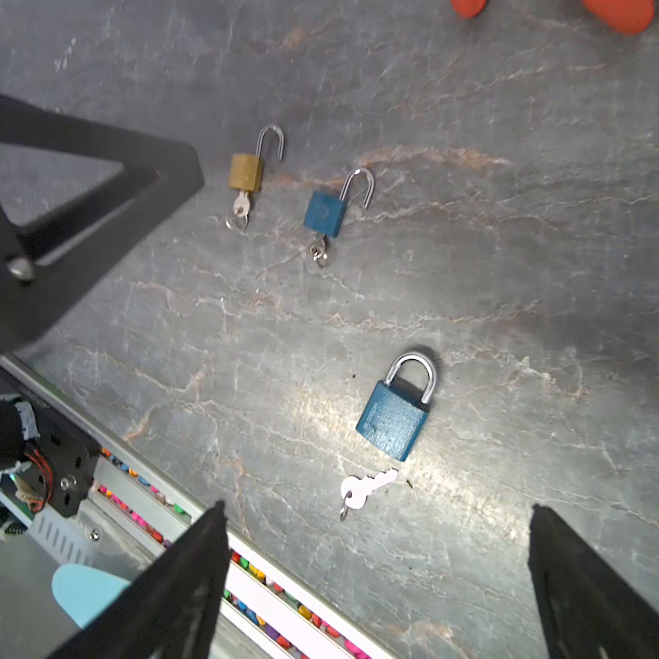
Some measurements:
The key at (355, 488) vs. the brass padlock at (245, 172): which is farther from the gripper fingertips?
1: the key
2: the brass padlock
2

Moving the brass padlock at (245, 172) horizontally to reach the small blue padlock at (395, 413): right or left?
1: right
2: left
1

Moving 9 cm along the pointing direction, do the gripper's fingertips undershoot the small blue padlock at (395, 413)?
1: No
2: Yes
2

